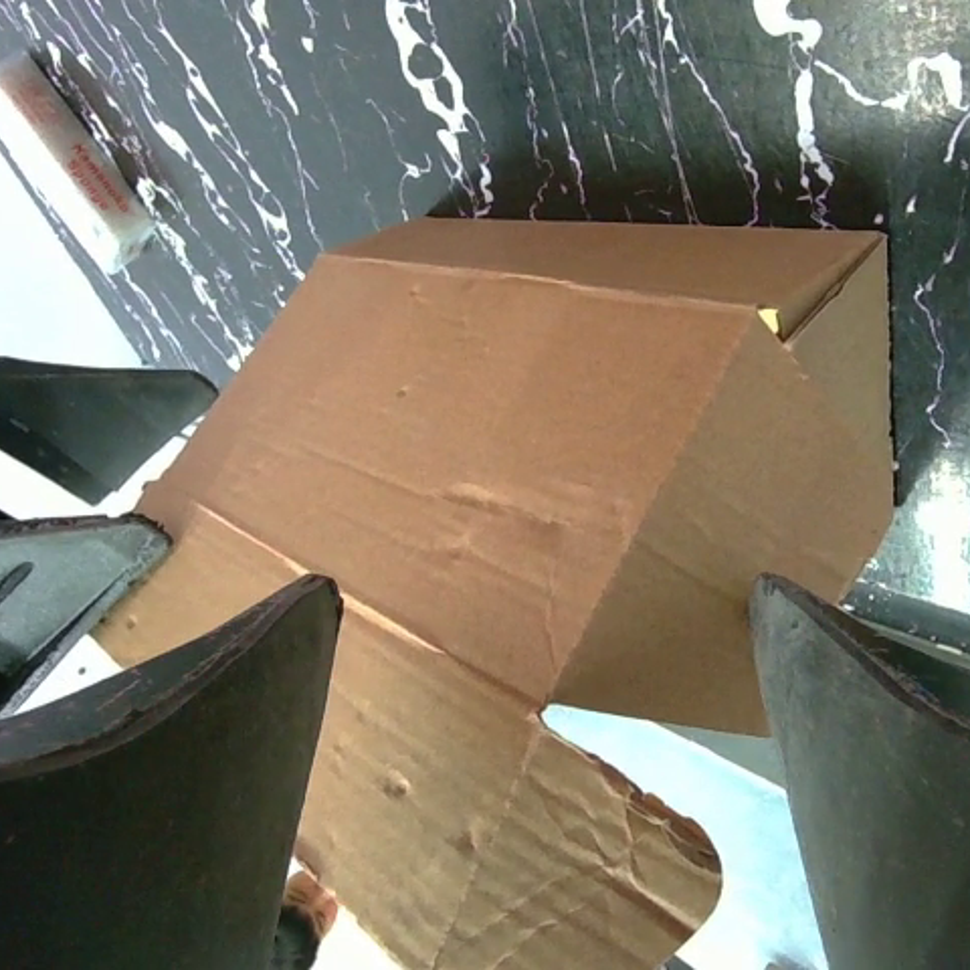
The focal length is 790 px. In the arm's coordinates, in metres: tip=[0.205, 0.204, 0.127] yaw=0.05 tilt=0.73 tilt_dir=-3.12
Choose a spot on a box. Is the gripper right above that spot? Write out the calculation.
Box: at (544, 439)
Spot straight below the gripper: (555, 587)
Offset right in the image ≈ -0.026 m
Offset up in the image ≈ 0.004 m
Image right, in the arm's axes = (cos(yaw), sin(yaw)) = (cos(0.05), sin(0.05)) = (0.999, 0.050)
Image up, in the arm's axes = (-sin(yaw), cos(yaw)) = (-0.050, 0.999)
Move = offset right × image right + offset up × image up = -0.026 × (0.999, 0.050) + 0.004 × (-0.050, 0.999) = (-0.026, 0.003) m
Goal = tip + move = (0.205, 0.204) + (-0.026, 0.003) = (0.179, 0.207) m
Length of the move = √((-0.026)² + 0.003²) = 0.026 m
Lined up (within 0.02 m)? 0.026 ≥ 0.02, so no
